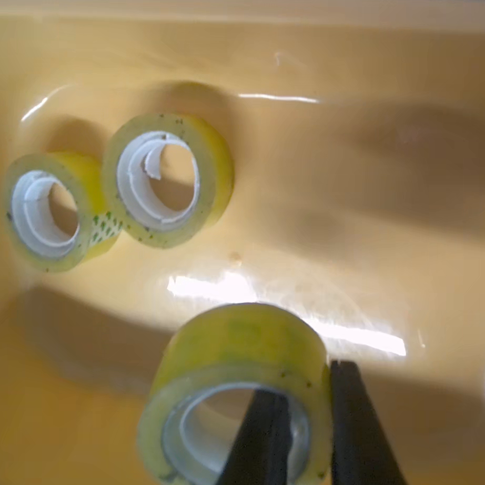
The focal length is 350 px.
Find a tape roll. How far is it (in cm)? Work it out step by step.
Position in the image: (163, 227)
Endpoints: (132, 119), (201, 228)
Apparent size = √((201 - 132)² + (228 - 119)²) = 129 px
Actual size ≈ 4.6 cm
Depth = focal length × actual size / apparent size = 350 × 4.6 / 129 = 12.5 cm
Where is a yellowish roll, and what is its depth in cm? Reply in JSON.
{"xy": [50, 249], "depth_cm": 15.2}
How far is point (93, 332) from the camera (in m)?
0.17
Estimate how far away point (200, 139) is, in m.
0.13
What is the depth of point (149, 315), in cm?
16.8
